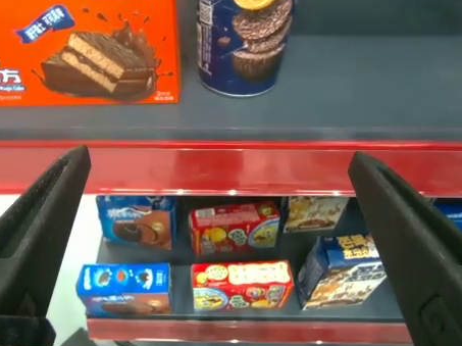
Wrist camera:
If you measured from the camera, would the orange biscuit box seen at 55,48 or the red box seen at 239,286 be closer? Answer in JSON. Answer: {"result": "orange biscuit box"}
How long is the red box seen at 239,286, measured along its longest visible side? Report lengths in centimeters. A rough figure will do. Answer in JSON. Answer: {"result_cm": 15}
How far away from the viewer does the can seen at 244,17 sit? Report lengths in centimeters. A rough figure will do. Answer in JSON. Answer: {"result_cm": 21}
